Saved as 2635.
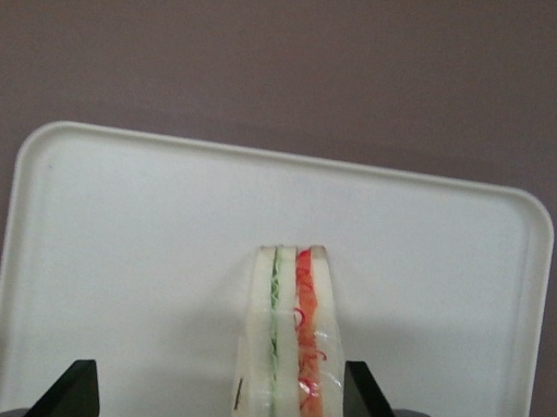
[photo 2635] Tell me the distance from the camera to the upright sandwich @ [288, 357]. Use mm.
222 mm.

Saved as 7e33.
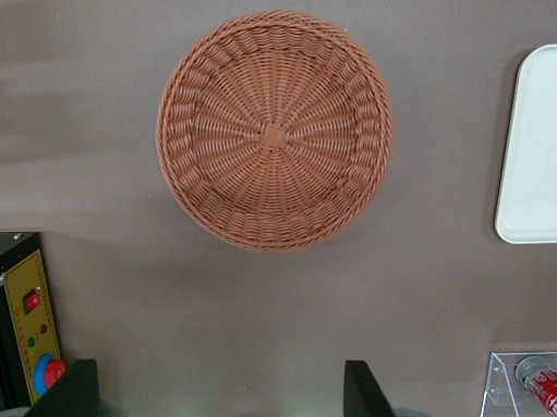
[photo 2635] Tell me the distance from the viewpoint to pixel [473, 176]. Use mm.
314 mm.

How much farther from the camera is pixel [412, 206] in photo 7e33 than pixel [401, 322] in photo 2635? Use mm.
315 mm.

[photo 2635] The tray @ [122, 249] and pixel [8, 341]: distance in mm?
103 mm.

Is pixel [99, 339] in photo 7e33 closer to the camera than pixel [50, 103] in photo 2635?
No.

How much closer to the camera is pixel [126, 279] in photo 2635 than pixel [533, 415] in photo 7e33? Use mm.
423 mm.

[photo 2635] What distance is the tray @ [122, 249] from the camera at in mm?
290 mm.

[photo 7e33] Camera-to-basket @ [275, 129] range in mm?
570 mm.

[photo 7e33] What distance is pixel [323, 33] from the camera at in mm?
497 mm.

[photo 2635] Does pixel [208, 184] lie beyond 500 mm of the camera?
No.

